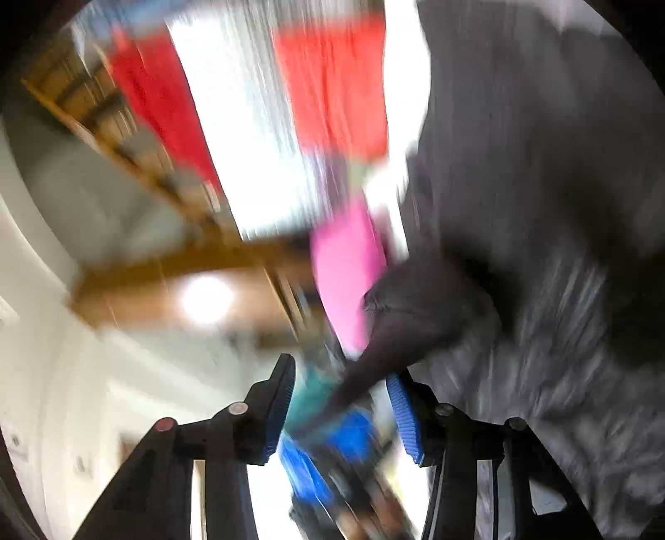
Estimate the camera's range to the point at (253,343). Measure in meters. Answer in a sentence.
In this image, the depth of the point at (253,343) is roughly 4.8 m.
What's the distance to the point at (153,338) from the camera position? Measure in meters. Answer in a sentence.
The picture puts the point at (153,338) at a depth of 2.3 m.
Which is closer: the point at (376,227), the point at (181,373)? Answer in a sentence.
Of the point at (181,373) and the point at (376,227), the one nearer the lens is the point at (376,227).
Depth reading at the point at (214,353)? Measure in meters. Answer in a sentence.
Relative to the camera, the point at (214,353) sits at a depth of 3.5 m.
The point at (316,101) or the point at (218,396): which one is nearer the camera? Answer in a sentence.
Of the two, the point at (316,101) and the point at (218,396), the one nearest the camera is the point at (316,101).
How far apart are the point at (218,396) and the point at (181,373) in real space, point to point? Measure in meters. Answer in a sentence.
The point at (218,396) and the point at (181,373) are 0.9 m apart.
